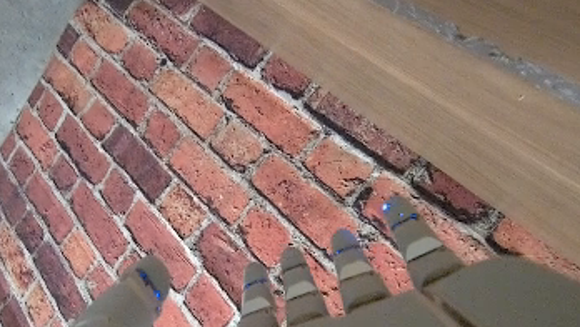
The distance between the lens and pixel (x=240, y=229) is 57.0 cm.
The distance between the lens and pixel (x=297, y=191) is 56.2 cm.
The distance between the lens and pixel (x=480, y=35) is 25.8 cm.
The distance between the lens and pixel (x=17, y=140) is 81.5 cm.
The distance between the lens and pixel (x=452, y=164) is 46.8 cm.
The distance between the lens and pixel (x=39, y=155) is 77.8 cm.
